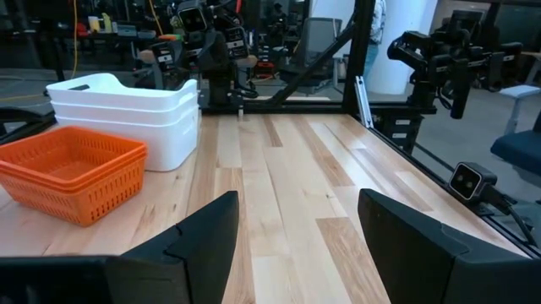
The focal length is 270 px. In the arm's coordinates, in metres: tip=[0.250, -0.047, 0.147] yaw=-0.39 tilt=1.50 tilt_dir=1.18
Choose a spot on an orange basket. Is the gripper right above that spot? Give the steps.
Orange basket: at (72, 169)
Spot straight below the gripper: below the picture
Error right in the picture ≈ -0.311 m
Error up in the picture ≈ 0.278 m
Picture right, in the arm's axes = (cos(yaw), sin(yaw)) = (cos(-0.39), sin(-0.39)) = (0.925, -0.380)
Picture up, in the arm's axes = (-sin(yaw), cos(yaw)) = (0.380, 0.925)
Move = error right × picture right + error up × picture up = -0.311 × (0.925, -0.380) + 0.278 × (0.380, 0.925) = (-0.182, 0.375) m
Goal = tip + move = (0.250, -0.047) + (-0.182, 0.375) = (0.068, 0.328) m
Distance to move = √((-0.182)² + 0.375²) = 0.417 m
Lined up (within 0.02 m)? 0.417 ≥ 0.02, so no
